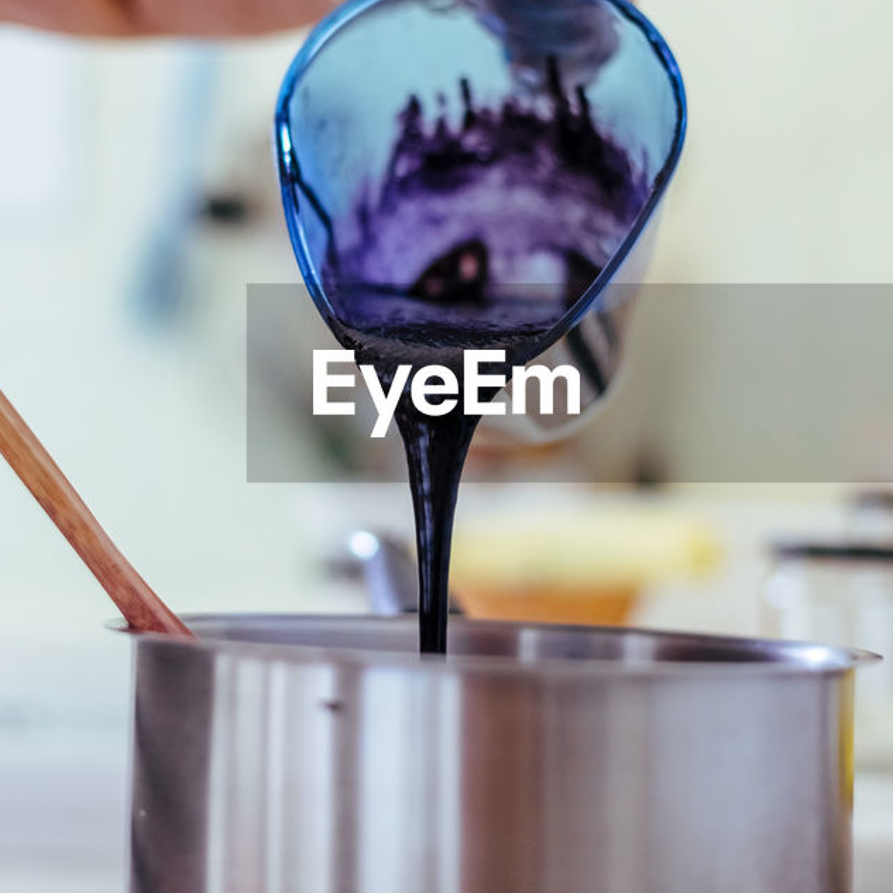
**Question:** What is the distance between the camera and the stainless steel saucepan?
**Answer:** 0.676 meters

**Question:** which is deeper the wooden spoon or the blue glass pitcher
**Answer:** the blue glass pitcher

